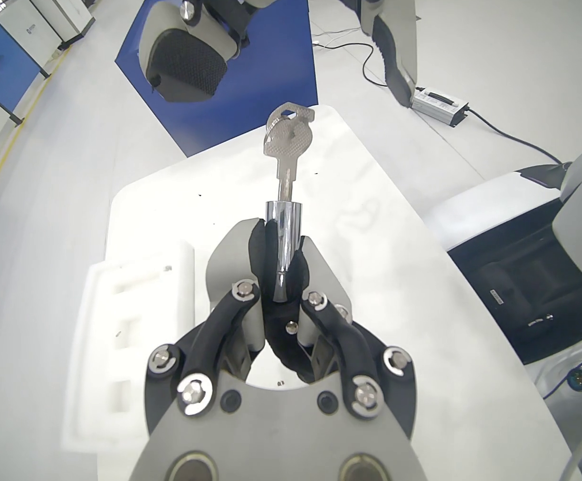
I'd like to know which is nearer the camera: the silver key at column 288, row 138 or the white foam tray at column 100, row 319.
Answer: the silver key
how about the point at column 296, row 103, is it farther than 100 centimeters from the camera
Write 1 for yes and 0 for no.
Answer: 0
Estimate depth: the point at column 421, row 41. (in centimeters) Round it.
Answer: 163 centimeters
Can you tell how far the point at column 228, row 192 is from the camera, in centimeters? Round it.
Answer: 48 centimeters
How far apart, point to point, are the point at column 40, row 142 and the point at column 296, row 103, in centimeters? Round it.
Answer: 329 centimeters
